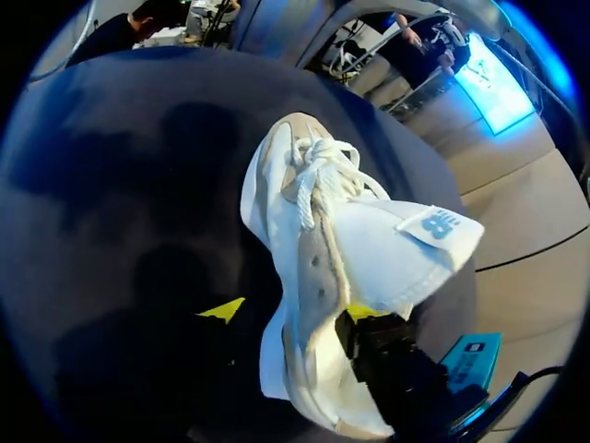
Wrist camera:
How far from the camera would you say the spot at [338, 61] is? about 1.537 meters
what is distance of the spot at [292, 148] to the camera about 0.122 meters
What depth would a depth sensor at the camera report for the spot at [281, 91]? about 0.259 meters
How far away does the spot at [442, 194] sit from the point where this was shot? about 0.445 meters
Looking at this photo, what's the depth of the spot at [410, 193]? about 0.336 meters
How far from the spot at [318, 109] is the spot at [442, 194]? about 0.438 meters
